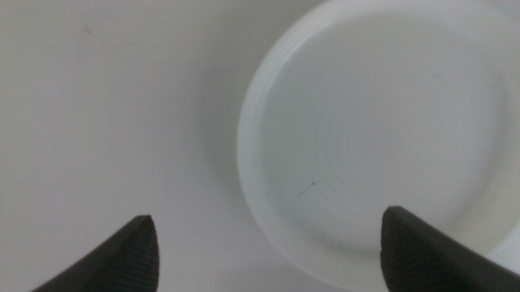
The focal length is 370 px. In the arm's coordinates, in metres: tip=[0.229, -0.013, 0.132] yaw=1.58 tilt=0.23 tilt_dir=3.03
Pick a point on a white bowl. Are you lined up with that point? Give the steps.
White bowl: pixel (382, 146)
Spot straight below the gripper: (264, 169)
Error right in the picture: about 0.071 m
Error up in the picture: about 0.011 m
Picture right, in the arm's axes = (cos(yaw), sin(yaw)) = (cos(1.58), sin(1.58)) = (-0.009, 1.000)
Picture up, in the arm's axes = (-sin(yaw), cos(yaw)) = (-1.000, -0.009)
Move = error right * picture right + error up * picture up = 0.071 * (-0.009, 1.000) + 0.011 * (-1.000, -0.009) = (-0.012, 0.071) m
New position = tip + move = (0.229, -0.013) + (-0.012, 0.071) = (0.217, 0.058) m
Distance to move = sqrt((-0.012)^2 + 0.071^2) = 0.072 m
Lined up (within 0.02 m)? 0.072 >= 0.02, so no
